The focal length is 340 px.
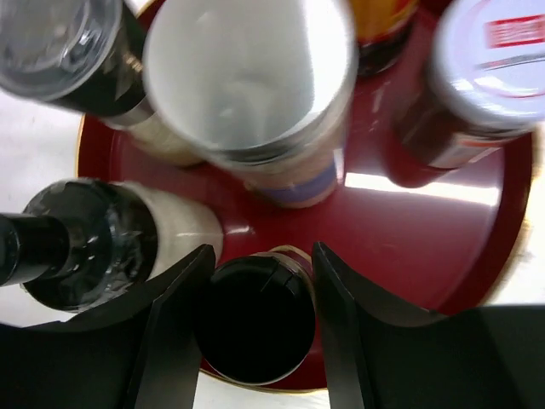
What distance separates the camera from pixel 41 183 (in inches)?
10.85

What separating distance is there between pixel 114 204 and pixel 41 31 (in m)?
0.068

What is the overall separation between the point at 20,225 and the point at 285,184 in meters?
0.089

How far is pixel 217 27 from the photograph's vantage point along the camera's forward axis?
0.299ft

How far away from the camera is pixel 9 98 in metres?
0.289

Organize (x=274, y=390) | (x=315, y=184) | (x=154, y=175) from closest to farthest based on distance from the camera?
1. (x=315, y=184)
2. (x=274, y=390)
3. (x=154, y=175)

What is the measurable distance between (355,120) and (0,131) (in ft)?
0.982

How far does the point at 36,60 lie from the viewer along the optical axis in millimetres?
121

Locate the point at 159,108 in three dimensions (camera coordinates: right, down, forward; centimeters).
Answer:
(-3.2, -2.8, 9.3)

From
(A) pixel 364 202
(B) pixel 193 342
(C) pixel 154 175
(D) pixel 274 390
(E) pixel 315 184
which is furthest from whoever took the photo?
(C) pixel 154 175

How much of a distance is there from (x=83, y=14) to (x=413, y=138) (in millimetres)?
176

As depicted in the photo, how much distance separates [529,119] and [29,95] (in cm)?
19.1

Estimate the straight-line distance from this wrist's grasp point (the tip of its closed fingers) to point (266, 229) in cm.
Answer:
8.6

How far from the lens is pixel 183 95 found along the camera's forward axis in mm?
92

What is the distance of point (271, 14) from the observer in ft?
0.291

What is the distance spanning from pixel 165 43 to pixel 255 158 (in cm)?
4.1

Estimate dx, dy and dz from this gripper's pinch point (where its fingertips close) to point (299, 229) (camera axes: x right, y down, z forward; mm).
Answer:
(22, -4, 82)

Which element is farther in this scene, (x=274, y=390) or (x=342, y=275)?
(x=274, y=390)

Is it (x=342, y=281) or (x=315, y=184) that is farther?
(x=315, y=184)

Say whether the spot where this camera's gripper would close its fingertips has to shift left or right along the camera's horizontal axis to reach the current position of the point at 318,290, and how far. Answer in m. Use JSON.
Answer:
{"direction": "right", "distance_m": 0.021}

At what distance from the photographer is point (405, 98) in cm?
22.7

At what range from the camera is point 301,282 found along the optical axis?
4.36 inches

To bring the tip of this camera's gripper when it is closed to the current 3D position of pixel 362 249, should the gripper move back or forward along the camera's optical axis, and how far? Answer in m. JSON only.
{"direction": "forward", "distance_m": 0.073}

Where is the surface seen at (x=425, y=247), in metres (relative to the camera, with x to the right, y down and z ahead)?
(0.098, 0.026, 0.215)

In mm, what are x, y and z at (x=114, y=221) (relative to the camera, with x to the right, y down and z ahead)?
(-64, 6, 134)

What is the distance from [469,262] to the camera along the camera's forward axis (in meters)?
0.209

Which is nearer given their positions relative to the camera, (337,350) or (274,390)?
(337,350)
